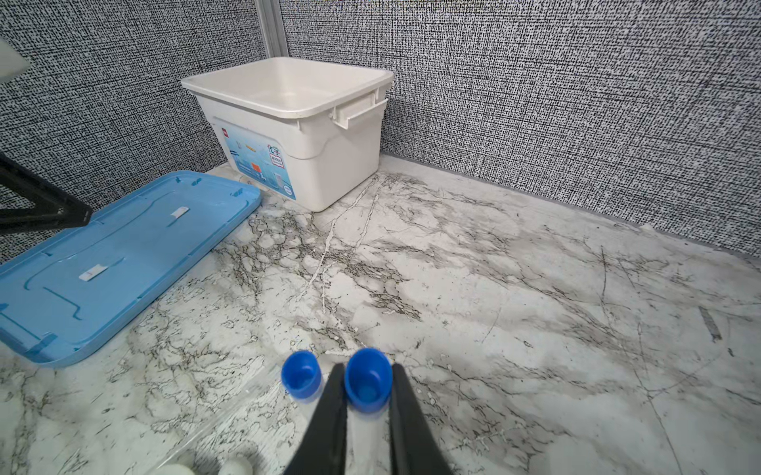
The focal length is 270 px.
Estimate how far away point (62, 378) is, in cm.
27.4
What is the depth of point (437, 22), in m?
0.475
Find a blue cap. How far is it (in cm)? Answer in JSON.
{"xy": [368, 368], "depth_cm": 8.6}
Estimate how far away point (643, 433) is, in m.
0.224
